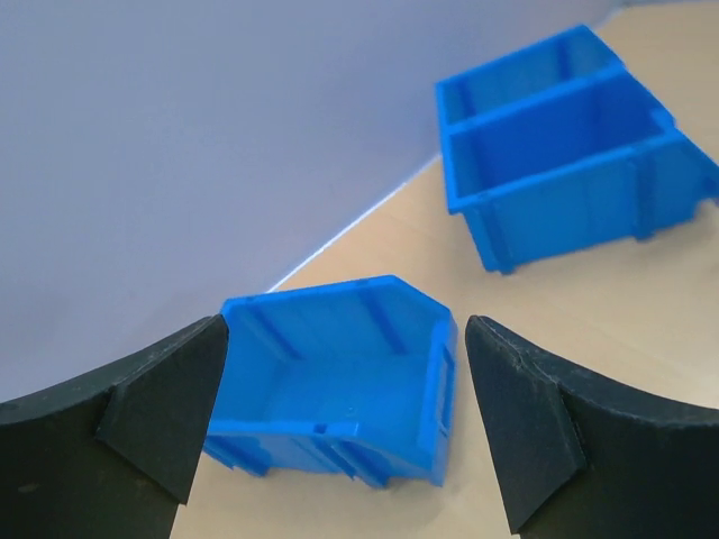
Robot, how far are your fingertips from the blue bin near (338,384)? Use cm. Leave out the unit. 34.4
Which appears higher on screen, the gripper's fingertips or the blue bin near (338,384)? the gripper's fingertips
